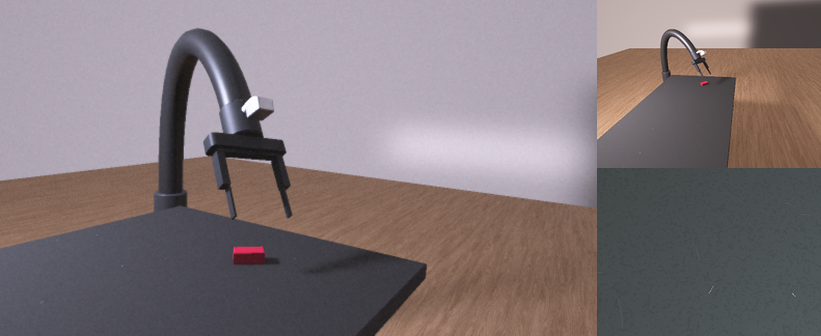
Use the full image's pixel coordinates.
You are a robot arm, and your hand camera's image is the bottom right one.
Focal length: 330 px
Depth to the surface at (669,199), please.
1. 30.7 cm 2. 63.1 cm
1
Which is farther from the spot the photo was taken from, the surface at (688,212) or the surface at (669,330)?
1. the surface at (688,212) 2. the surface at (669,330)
1
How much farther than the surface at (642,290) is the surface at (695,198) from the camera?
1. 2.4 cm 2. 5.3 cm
2
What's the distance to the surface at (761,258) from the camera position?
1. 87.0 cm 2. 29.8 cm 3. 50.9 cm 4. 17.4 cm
2
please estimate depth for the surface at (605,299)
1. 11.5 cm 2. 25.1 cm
2
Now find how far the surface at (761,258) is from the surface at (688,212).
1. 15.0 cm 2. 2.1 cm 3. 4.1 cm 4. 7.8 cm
4
